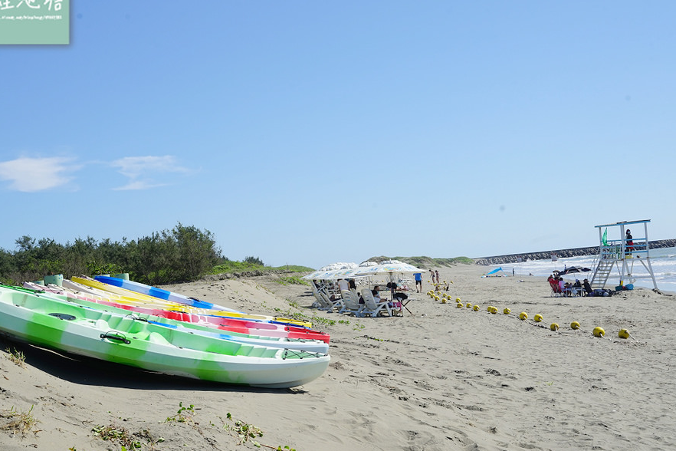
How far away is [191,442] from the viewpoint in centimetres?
426

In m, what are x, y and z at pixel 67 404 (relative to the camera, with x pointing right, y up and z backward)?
(-2.36, -1.56, -4.73)

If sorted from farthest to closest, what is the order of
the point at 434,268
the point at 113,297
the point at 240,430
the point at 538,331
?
1. the point at 434,268
2. the point at 538,331
3. the point at 113,297
4. the point at 240,430

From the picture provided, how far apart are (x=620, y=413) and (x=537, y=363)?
2796 millimetres

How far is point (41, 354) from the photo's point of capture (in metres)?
6.26

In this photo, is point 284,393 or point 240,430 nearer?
point 240,430

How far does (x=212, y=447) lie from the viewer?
14.0ft

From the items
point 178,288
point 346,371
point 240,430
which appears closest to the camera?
point 240,430

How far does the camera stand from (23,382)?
16.2 feet

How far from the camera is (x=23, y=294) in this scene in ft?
22.5

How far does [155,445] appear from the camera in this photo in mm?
4094

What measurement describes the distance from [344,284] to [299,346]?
1646 centimetres

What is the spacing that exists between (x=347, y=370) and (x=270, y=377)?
81.0 inches

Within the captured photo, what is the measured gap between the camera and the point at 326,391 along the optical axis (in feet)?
22.4

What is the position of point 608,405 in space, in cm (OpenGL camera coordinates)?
(347, -231, -727)

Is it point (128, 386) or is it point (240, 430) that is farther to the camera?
point (128, 386)

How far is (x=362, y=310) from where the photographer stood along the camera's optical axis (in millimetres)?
16699

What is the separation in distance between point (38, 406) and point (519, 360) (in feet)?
26.2

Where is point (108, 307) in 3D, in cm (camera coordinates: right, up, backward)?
(-349, -125, -826)

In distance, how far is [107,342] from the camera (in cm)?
600

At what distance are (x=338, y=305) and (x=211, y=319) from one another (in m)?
9.20

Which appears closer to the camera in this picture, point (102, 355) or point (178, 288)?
point (102, 355)

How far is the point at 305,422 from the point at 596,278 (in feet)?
84.0
